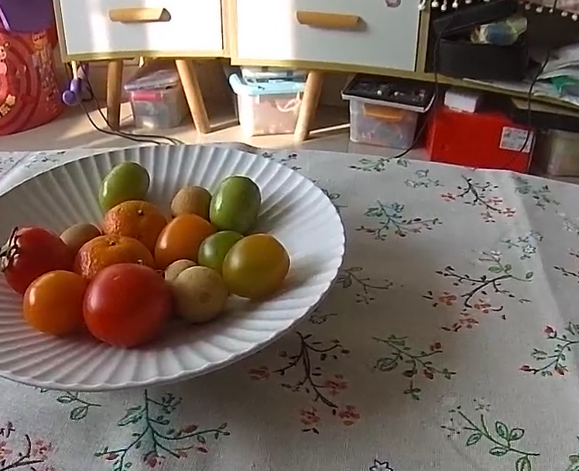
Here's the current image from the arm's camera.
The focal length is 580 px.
Checking the glossy red tomato at (x=128, y=304) against the coarse woven tablecloth at (x=513, y=331), the farther from the camera turns out to be the coarse woven tablecloth.
Point (x=426, y=51) sits 108.8 cm from the camera.
From the viewpoint of this photo, point (x=76, y=117) is 138.4 cm away.
Seen from the camera, point (x=94, y=230) lies further off than point (x=191, y=312) by about 5.0 cm.
The depth of point (x=446, y=189) minus the depth of point (x=546, y=400) comes out to 16.5 cm.
Point (x=409, y=408) sits 24.1 cm from the camera.
